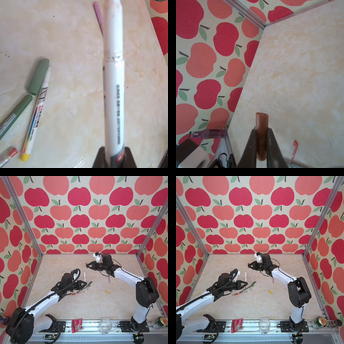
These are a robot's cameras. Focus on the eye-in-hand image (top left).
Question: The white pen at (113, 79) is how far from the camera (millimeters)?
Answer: 65 mm

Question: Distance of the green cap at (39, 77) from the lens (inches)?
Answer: 9.5 in

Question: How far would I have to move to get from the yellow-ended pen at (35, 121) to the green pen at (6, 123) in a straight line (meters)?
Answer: 0.034 m

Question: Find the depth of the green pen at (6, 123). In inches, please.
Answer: 8.2 in

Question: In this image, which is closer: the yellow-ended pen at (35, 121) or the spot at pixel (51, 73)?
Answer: the yellow-ended pen at (35, 121)

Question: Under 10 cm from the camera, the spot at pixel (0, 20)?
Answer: no

